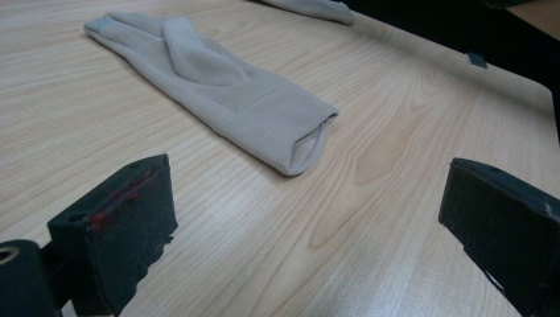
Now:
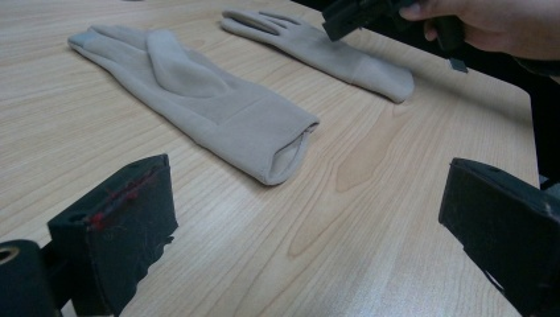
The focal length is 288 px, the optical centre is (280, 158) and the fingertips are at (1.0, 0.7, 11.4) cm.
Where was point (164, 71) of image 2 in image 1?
[181, 59]
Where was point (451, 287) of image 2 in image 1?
[476, 284]
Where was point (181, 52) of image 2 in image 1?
[198, 40]
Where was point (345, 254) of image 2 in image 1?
[367, 247]
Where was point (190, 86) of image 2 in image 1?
[208, 74]
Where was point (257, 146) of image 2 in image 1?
[276, 136]
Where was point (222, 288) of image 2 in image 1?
[243, 278]
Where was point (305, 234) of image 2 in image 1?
[326, 226]
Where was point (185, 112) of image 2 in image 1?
[202, 100]
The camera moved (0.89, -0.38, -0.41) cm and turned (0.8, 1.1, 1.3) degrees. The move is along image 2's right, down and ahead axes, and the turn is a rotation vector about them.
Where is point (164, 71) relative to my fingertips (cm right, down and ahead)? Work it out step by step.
Same point in image 1: (181, 59)
Lens distortion: small
Without the rotation = (181, 59) rotated by (-0.8, -1.1, -1.3) degrees = (173, 65)
Disparity in x = 173 - 164 = 9 px, too small to triangulate
Estimated depth ~ 23.4 cm
Right of the camera = (x - centre x) * depth / focal length = (164 - 280) * 23.4 / 288 = -9.4 cm
Down from the camera = (y - centre y) * depth / focal length = (71 - 158) * 23.4 / 288 = -7.1 cm
From the fingertips = (right, down, depth) - fingertips = (-9.4, -7.1, 23.4) - (1.0, 0.7, 11.4) = (-10.4, -7.8, 12.0) cm
If I closed now, would that point be between the fingertips? no
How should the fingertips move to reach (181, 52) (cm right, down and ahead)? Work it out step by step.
Same point in image 1: (198, 40)
Lens distortion: small
Without the rotation = (198, 40) rotated by (-0.8, -1.1, -1.3) degrees = (190, 46)
Disparity in x = 190 - 181 = 9 px, too small to triangulate
Estimated depth ~ 25.9 cm
Right of the camera ~ -8.9 cm
Down from the camera ~ -9.7 cm
From the fingertips = (right, down, depth) - fingertips = (-8.9, -9.7, 25.9) - (1.0, 0.7, 11.4) = (-9.9, -10.4, 14.5) cm
If I closed now, would that point be between the fingertips? no
